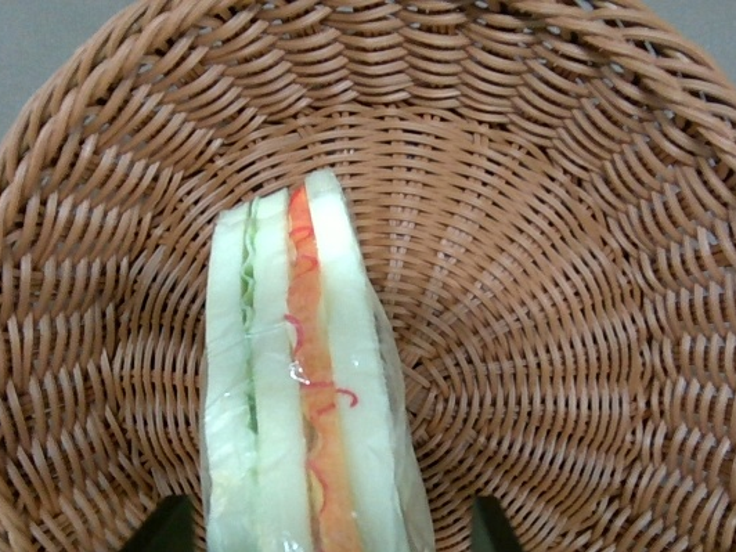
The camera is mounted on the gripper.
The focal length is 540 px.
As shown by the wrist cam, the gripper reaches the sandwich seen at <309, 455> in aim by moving up.
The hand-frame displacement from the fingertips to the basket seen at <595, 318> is 0.10 meters to the right, 0.05 meters up and 0.06 meters forward.
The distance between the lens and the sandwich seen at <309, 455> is 0.13 meters.
